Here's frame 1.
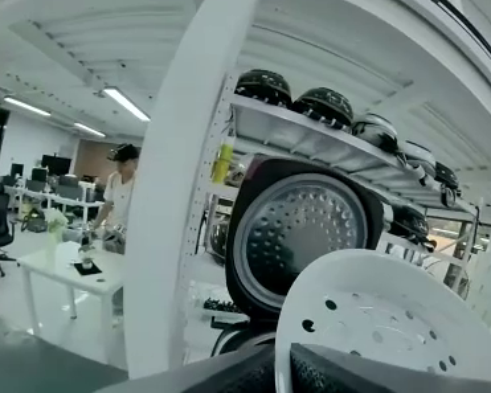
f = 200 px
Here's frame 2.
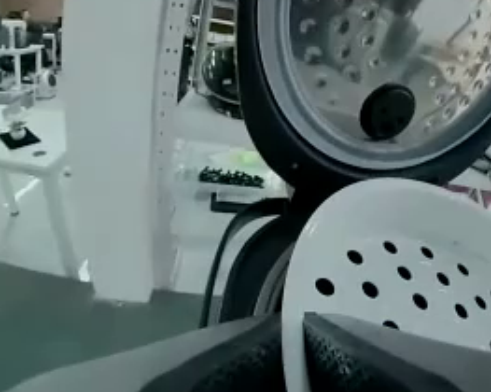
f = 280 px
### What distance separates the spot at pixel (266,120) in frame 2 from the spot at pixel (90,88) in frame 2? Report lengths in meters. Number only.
0.70

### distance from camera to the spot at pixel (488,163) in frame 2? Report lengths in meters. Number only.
0.97

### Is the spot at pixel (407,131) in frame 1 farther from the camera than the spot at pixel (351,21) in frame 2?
Yes

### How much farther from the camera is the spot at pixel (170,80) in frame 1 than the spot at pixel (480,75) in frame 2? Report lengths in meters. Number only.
0.66

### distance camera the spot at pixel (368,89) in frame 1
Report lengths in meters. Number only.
1.87

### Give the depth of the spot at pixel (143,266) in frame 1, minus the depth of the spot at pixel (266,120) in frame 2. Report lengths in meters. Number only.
0.66

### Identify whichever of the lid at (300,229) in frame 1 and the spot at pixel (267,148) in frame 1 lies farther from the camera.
spot at pixel (267,148) in frame 1

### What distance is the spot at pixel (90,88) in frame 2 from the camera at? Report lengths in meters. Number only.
0.68

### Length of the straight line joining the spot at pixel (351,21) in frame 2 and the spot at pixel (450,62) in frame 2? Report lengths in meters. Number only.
0.10

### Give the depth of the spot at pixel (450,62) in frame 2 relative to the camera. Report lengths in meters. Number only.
0.17

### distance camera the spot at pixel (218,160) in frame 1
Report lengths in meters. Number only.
0.97

